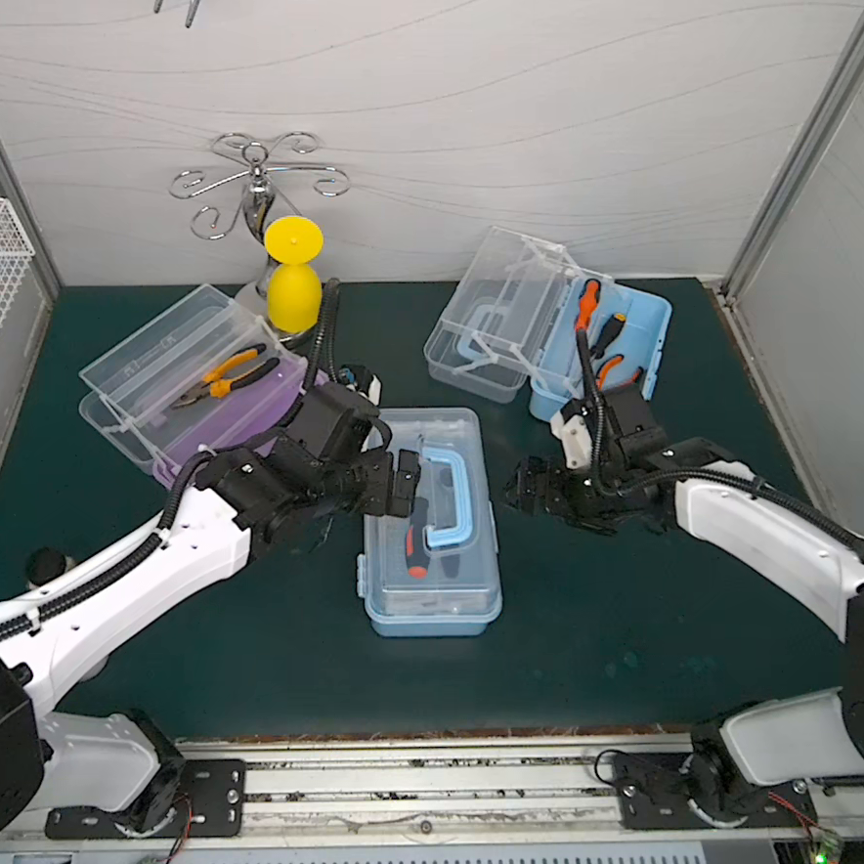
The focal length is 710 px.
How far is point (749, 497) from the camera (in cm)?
57.8
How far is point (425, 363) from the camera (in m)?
1.094
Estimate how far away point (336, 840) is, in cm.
73.2
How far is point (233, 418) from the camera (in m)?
0.959
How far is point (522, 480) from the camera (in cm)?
81.3
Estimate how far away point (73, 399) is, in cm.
100.6
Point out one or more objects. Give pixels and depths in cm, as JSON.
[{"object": "purple toolbox clear lid", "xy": [205, 359], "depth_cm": 99.8}, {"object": "small blue toolbox clear lid", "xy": [496, 334], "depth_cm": 103.9}, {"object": "yellow plastic goblet", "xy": [295, 290], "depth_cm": 98.4}, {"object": "silver hook stand", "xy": [248, 194], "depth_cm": 96.6}, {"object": "orange black pliers", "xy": [231, 374], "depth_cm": 99.4}]
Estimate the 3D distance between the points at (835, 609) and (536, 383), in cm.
55.9
